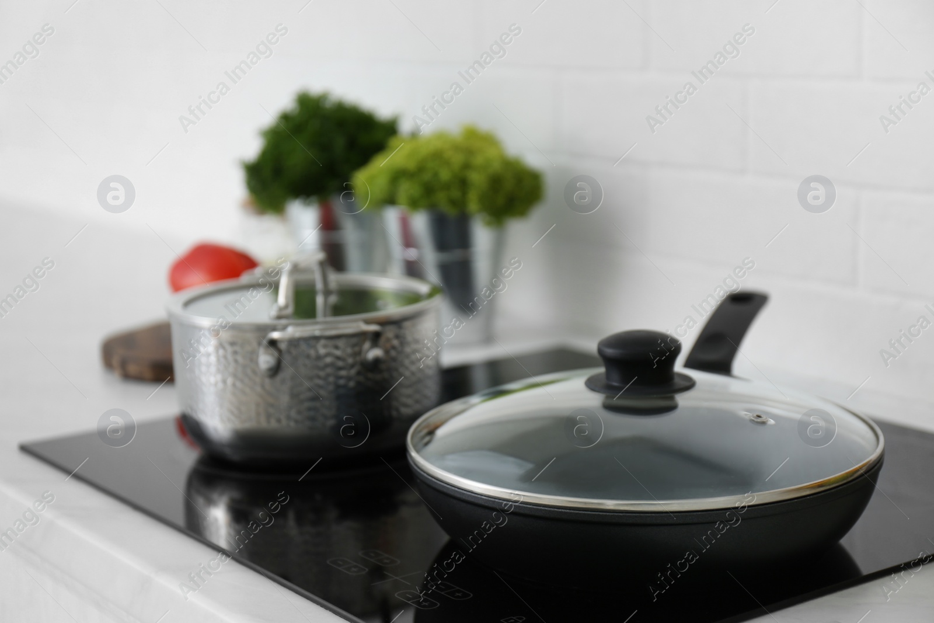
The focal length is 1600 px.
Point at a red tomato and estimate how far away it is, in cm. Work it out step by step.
Location: (208, 266)
Endpoints: (169, 275), (252, 258)
Apparent span = √((252 − 169)² + (275 − 258)²) = 85 px
Real span ≈ 7.8 cm
Depth = focal length × real span / apparent span = 1600 × 7.8 / 85 = 146.8 cm
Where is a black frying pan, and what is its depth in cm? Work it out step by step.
Location: (652, 532)
Endpoints: (462, 547), (880, 469)
Apparent span = √((880 − 462)² + (547 − 469)²) = 425 px
Real span ≈ 23.0 cm
Depth = focal length × real span / apparent span = 1600 × 23.0 / 425 = 86.6 cm
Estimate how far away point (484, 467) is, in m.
0.891
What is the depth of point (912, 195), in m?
1.172
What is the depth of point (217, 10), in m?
1.978
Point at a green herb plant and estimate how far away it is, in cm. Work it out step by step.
Location: (451, 177)
Endpoints: (359, 169), (541, 184)
Apparent span = √((541 − 359)² + (184 − 169)²) = 183 px
Real span ≈ 16.2 cm
Depth = focal length × real span / apparent span = 1600 × 16.2 / 183 = 141.6 cm
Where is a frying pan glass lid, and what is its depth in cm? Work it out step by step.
Location: (644, 440)
Endpoints: (408, 440), (879, 444)
Apparent span = √((879 − 408)² + (444 − 440)²) = 471 px
Real span ≈ 26.3 cm
Depth = focal length × real span / apparent span = 1600 × 26.3 / 471 = 89.3 cm
